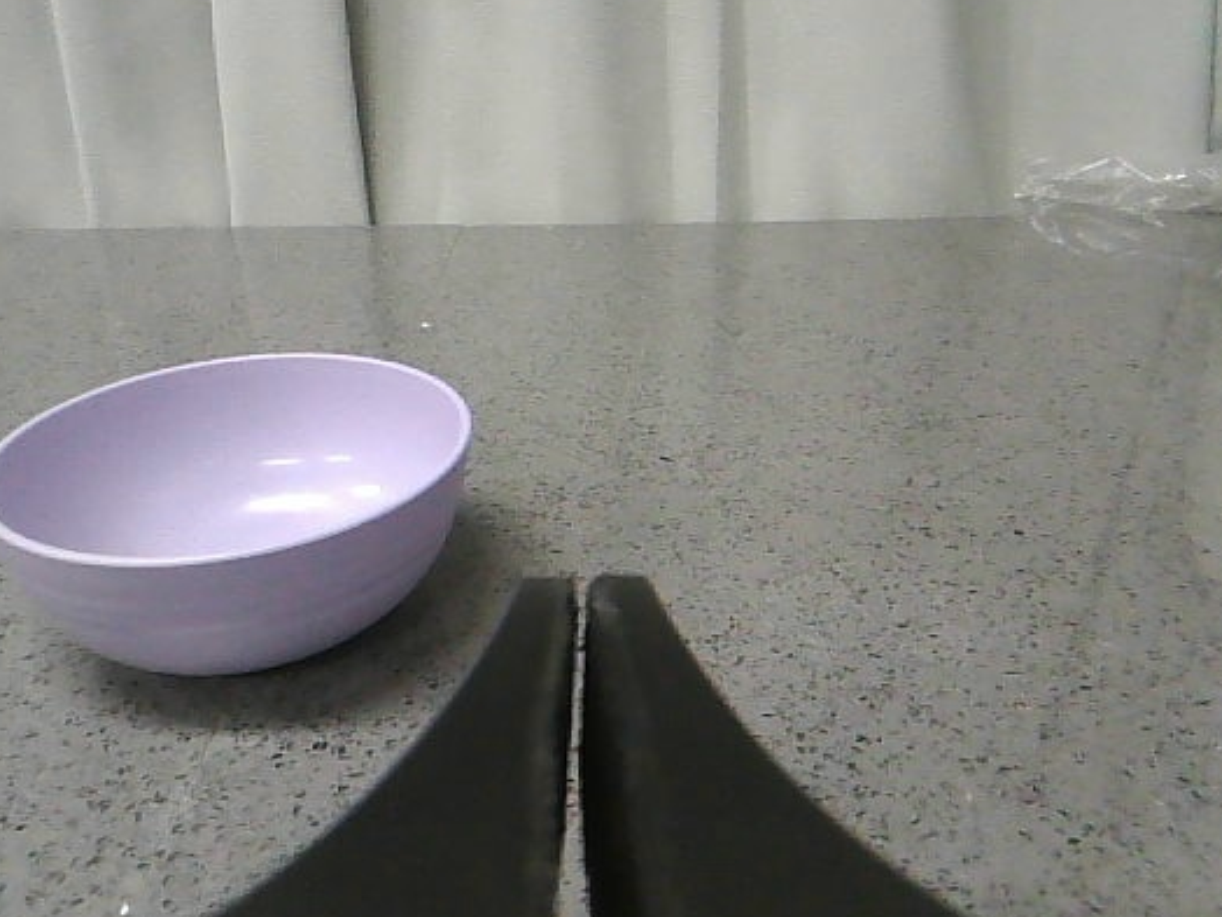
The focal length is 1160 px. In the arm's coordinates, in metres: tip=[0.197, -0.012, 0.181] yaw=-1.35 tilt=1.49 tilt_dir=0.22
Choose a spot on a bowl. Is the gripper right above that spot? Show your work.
Bowl: at (225, 507)
Where the gripper would land: below the image
Error right in the image ≈ -0.115 m
Error up in the image ≈ 0.224 m
Image right, in the arm's axes = (cos(yaw), sin(yaw)) = (cos(-1.35), sin(-1.35)) = (0.219, -0.976)
Image up, in the arm's axes = (-sin(yaw), cos(yaw)) = (0.976, 0.219)
Move = error right × image right + error up × image up = -0.115 × (0.219, -0.976) + 0.224 × (0.976, 0.219) = (0.193, 0.161) m
Target = tip + move = (0.197, -0.012) + (0.193, 0.161) = (0.390, 0.149) m
Length of the move = √(0.193² + 0.161²) = 0.251 m
Lined up (within 0.02 m)? 0.251 ≥ 0.02, so no
